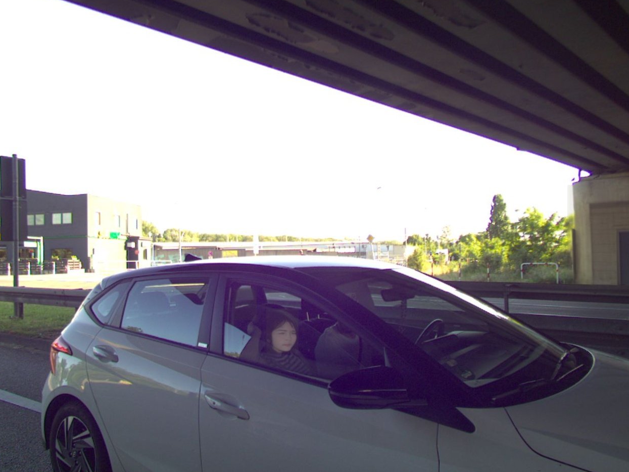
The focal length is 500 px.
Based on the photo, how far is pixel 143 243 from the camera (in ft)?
175

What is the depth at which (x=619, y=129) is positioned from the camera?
18.6 metres

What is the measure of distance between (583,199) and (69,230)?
41.5m

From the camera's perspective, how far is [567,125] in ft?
50.8

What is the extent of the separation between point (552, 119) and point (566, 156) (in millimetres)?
5766

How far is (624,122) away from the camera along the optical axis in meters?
15.5

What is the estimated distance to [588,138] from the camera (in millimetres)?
19482

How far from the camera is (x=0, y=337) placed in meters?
8.09

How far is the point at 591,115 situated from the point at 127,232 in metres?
45.9

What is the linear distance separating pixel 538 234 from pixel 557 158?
34969 mm

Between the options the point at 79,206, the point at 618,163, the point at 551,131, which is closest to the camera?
the point at 551,131

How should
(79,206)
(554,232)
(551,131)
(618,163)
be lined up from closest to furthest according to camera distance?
(551,131), (618,163), (79,206), (554,232)

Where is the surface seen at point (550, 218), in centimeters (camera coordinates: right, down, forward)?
(2233, -165, 5211)

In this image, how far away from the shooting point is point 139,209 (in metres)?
55.3

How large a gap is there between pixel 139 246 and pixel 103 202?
6.91 metres

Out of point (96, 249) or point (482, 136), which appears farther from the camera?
point (96, 249)

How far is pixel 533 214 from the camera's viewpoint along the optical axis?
52001 mm

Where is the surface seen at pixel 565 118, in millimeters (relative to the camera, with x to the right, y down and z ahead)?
(6678, -3094, 14755)

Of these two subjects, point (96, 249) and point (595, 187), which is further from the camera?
point (96, 249)

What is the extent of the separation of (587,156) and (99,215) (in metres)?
41.6

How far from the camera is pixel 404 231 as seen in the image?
128 ft

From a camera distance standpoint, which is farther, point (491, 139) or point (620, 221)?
point (620, 221)

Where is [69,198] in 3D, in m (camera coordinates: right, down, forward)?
(-23.45, -3.50, 45.69)
